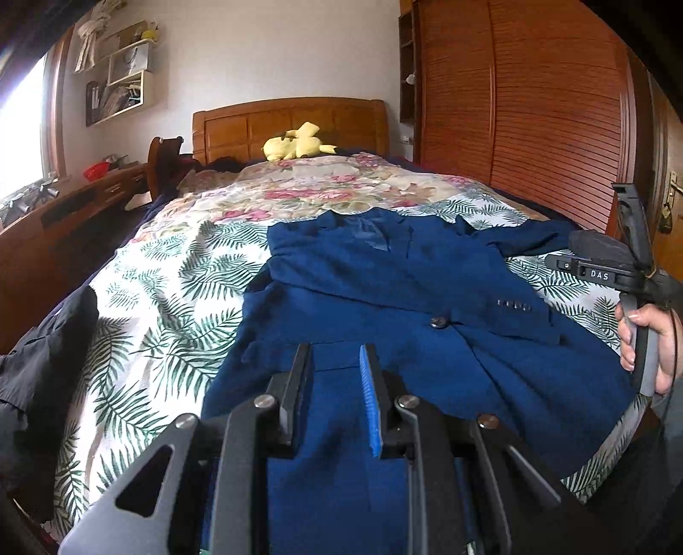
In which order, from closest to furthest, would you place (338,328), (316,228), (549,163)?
(338,328) → (316,228) → (549,163)

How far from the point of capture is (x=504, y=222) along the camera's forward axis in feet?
2.004

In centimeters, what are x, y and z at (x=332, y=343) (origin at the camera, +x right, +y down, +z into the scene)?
(-0.7, 6.3, 27.9)

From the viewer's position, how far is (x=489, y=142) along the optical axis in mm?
979

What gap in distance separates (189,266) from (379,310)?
36.7 cm

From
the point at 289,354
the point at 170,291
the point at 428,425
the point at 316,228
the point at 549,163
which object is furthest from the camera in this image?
the point at 549,163

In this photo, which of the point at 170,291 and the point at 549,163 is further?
the point at 549,163

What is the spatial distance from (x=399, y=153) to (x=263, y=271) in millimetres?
1997

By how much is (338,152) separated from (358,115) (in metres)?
0.475

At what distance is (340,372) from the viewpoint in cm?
24.0

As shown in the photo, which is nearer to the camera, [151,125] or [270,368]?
[270,368]

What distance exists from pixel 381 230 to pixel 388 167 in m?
1.082

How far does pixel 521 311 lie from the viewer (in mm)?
313

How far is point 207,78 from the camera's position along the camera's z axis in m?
1.302

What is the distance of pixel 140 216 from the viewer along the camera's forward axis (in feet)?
3.467

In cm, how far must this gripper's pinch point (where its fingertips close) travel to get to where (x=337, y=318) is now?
19.1

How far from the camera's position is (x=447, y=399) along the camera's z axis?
0.201 meters

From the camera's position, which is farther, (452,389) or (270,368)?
(270,368)

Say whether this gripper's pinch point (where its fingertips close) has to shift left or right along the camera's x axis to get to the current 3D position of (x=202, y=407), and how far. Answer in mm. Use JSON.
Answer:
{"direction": "left", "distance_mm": 110}

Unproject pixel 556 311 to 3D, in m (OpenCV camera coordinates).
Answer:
(0.344, 0.043, 0.308)

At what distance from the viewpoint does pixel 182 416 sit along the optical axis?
0.064 m

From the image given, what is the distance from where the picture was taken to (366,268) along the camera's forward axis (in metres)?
0.426

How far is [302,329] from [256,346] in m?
0.058

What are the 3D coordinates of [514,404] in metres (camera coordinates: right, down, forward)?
(0.164, 0.112, 0.185)

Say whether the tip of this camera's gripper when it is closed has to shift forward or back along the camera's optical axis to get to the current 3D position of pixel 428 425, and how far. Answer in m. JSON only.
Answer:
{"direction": "back", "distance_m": 0.065}

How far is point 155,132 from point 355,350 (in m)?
2.186

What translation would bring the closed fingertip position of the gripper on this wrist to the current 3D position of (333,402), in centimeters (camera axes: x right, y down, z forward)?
(-0.4, 6.5, 7.6)
